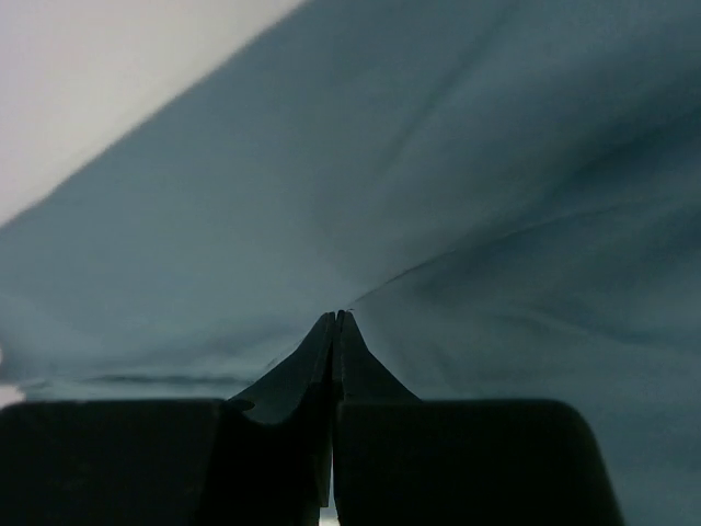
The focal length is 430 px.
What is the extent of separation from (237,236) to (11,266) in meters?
0.217

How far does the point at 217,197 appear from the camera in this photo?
190mm

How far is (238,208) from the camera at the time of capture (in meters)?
0.189

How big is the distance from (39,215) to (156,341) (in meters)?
0.102

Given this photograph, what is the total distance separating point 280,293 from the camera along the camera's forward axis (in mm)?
208

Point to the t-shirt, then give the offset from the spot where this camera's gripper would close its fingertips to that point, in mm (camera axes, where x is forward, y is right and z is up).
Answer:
(438, 163), offset (-2, 34, 54)

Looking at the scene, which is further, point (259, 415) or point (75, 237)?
point (75, 237)

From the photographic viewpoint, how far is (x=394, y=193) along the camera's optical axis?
0.524 ft

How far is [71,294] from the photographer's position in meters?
0.285

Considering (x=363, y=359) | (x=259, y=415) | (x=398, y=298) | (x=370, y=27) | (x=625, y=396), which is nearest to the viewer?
(x=259, y=415)

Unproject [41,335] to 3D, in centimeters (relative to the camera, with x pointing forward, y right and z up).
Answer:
(33.6, -24.5, -5.5)

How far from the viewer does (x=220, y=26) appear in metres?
0.152

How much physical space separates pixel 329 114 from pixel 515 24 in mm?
63

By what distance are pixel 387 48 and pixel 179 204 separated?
4.76 inches

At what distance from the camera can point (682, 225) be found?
0.414 ft

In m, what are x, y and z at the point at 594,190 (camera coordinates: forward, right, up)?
(0.137, 0.077, 0.024)

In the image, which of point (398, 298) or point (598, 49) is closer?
point (598, 49)

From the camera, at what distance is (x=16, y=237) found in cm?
28.3
